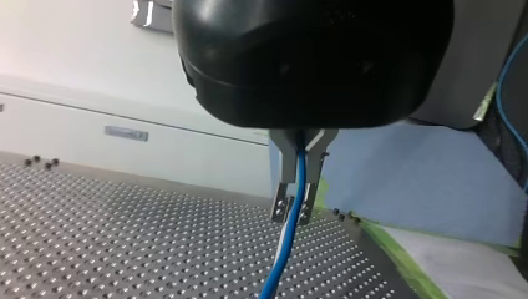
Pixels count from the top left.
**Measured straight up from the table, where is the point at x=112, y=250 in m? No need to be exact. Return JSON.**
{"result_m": 0.00}

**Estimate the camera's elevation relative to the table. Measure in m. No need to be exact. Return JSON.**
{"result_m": 0.20}

